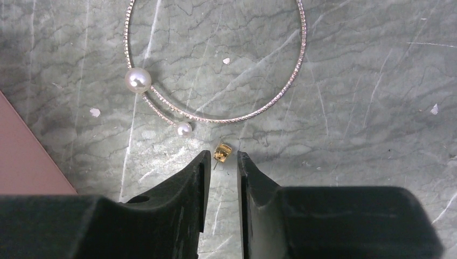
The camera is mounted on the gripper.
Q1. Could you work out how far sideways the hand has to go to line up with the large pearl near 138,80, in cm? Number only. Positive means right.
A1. -5.1

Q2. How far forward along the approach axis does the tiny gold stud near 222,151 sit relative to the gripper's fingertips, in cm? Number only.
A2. 0.9

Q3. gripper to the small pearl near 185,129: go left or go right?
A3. left

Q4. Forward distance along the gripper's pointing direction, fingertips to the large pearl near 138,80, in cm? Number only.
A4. 2.9

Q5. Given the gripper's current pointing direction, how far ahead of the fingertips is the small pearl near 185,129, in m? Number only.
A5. 0.016

